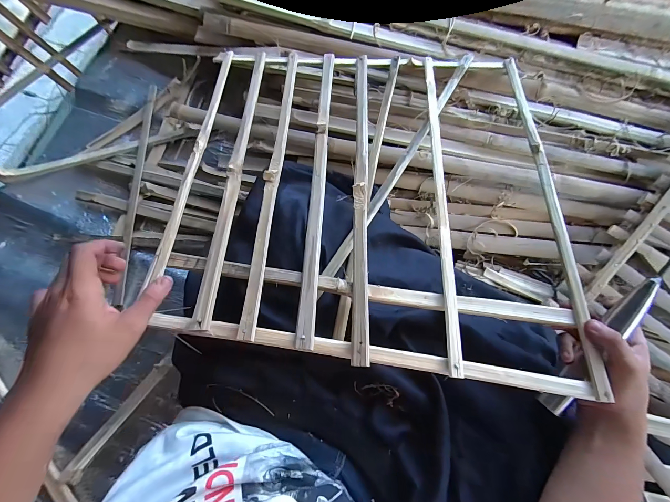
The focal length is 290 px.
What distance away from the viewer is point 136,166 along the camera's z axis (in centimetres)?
64.2

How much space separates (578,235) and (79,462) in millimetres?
962

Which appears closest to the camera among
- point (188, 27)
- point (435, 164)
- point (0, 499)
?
point (0, 499)

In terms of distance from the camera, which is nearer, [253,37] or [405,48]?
[405,48]

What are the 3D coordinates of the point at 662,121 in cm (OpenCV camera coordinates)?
(55.2, -21.8, 49.8)

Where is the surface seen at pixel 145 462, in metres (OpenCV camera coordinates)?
(-0.202, 0.226, 0.315)

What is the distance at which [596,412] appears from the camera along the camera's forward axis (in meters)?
0.313

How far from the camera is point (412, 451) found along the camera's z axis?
0.353m

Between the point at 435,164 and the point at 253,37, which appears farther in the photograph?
the point at 253,37

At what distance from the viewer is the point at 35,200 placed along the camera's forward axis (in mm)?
639

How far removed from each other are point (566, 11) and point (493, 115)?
0.666 ft

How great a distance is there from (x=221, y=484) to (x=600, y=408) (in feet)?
1.278

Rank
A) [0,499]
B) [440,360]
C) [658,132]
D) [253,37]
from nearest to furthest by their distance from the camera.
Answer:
1. [0,499]
2. [440,360]
3. [658,132]
4. [253,37]

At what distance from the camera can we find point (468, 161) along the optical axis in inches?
20.73

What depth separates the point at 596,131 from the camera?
0.509 metres

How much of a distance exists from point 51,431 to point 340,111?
59.6 cm

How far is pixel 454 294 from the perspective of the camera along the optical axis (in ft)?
1.106

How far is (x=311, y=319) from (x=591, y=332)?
29.9 centimetres

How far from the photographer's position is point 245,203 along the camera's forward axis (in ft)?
1.500

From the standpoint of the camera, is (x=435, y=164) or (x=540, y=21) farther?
(x=540, y=21)

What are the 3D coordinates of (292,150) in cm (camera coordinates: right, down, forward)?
(-8.9, -21.1, 62.0)

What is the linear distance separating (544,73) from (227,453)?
745mm

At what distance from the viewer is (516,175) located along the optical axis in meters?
0.521
